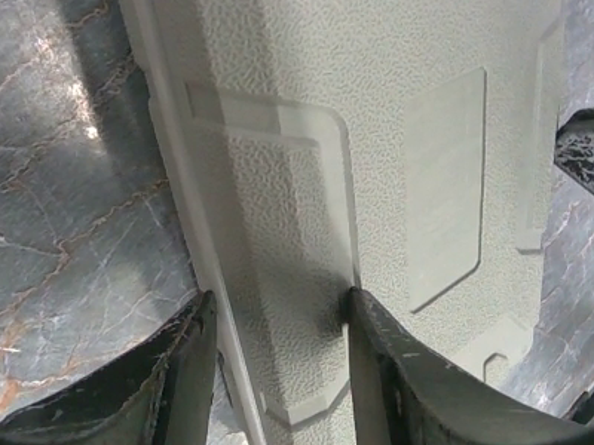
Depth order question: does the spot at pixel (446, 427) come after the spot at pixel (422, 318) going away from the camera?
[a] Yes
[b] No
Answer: [b]
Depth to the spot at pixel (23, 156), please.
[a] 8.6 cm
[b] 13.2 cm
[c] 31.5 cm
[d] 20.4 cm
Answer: [b]
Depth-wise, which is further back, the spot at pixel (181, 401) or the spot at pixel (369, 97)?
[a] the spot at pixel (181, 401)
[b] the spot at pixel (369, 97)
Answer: [b]
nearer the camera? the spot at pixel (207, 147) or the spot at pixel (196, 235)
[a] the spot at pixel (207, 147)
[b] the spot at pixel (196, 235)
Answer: [a]
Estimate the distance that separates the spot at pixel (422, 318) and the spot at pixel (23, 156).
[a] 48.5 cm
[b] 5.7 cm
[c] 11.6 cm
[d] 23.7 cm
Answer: [c]
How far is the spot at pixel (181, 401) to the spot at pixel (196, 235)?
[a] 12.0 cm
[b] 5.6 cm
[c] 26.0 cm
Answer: [b]
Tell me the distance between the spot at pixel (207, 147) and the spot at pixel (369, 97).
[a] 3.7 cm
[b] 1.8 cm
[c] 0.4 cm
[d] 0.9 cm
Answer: [a]
